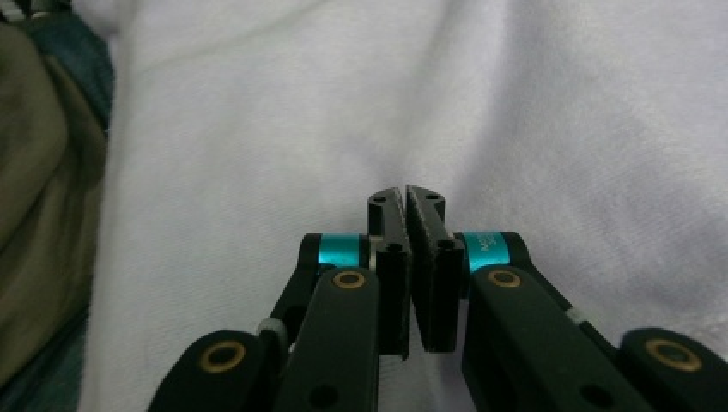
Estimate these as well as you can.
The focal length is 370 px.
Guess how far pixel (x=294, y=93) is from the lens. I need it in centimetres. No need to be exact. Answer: 14cm
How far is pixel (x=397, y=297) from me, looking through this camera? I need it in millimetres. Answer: 82mm
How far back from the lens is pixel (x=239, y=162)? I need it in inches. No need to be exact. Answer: 5in
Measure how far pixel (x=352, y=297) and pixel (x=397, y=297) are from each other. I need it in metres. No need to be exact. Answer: 0.02m
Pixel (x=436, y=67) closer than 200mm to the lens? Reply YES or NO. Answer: YES
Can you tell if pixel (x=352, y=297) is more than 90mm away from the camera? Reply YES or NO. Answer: NO
